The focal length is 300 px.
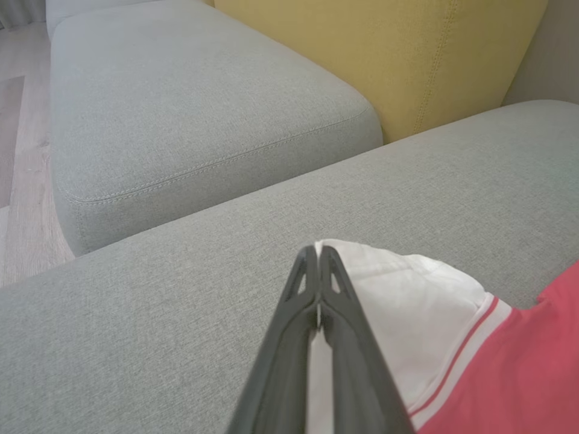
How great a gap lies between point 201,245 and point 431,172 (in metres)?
0.265

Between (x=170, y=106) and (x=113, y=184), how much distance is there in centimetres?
17.0

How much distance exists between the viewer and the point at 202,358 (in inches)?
7.91

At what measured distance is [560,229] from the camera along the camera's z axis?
0.251 meters

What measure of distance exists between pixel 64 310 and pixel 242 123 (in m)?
0.340

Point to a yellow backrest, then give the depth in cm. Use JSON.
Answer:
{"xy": [377, 54], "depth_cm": 56.3}

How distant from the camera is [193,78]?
0.567 meters

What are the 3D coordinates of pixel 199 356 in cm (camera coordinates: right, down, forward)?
(-6.1, 9.5, 20.2)

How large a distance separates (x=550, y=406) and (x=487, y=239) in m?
0.138

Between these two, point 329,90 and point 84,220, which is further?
point 329,90

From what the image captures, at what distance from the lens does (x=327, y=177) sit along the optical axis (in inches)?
13.86

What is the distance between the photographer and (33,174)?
103.5 cm

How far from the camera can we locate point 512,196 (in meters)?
0.287

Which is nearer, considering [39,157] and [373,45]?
[373,45]

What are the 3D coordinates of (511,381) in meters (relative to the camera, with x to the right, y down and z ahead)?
(0.134, 0.100, 0.159)

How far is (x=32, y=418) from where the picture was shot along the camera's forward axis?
0.607 feet

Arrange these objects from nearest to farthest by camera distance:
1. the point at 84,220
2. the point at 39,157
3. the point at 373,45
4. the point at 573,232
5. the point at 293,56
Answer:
the point at 573,232 → the point at 84,220 → the point at 373,45 → the point at 293,56 → the point at 39,157

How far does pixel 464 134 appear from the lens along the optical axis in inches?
15.91
